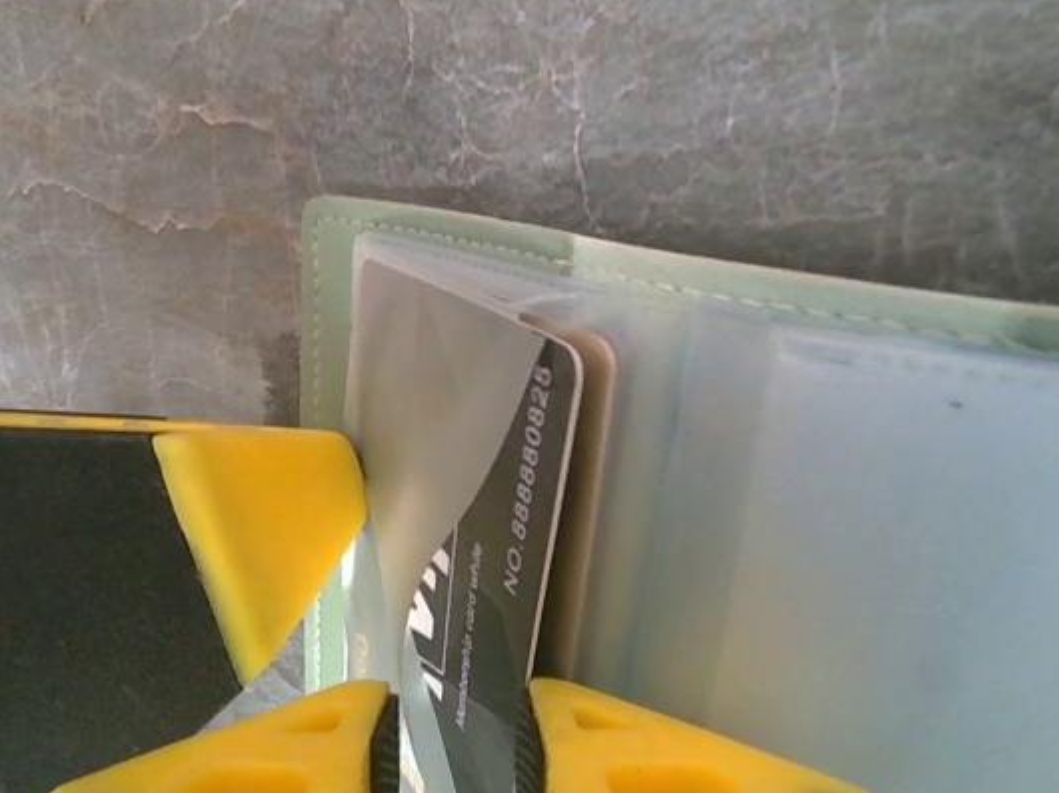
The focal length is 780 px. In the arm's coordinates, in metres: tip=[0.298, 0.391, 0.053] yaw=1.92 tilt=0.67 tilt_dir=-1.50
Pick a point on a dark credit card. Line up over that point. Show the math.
Dark credit card: pixel (510, 516)
Spot straight below the gripper: (512, 665)
Error right in the image ≈ -0.003 m
Error up in the image ≈ 0.019 m
Image right, in the arm's axes = (cos(yaw), sin(yaw)) = (cos(1.92), sin(1.92)) = (-0.342, 0.940)
Image up, in the arm's axes = (-sin(yaw), cos(yaw)) = (-0.940, -0.342)
Move = error right × image right + error up × image up = -0.003 × (-0.342, 0.940) + 0.019 × (-0.940, -0.342) = (-0.017, -0.009) m
Goal = tip + move = (0.298, 0.391) + (-0.017, -0.009) = (0.281, 0.382) m
Distance to move = √((-0.017)² + (-0.009)²) = 0.019 m
Lined up to begin with (within 0.02 m)? 0.019 < 0.02, so yes
